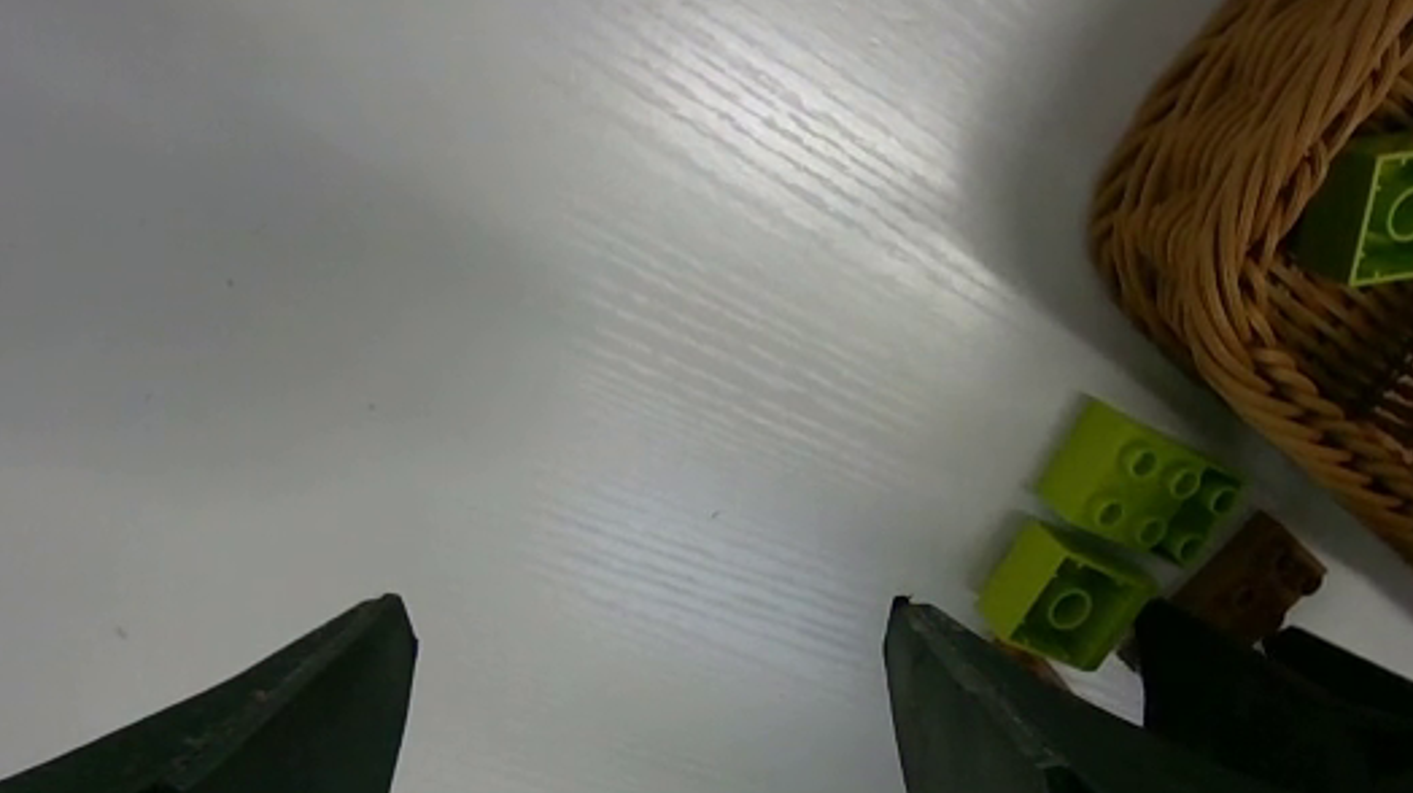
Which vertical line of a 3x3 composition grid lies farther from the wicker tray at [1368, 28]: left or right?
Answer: left
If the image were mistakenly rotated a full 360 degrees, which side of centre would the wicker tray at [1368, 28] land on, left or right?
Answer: right
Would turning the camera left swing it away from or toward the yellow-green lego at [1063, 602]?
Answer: away from
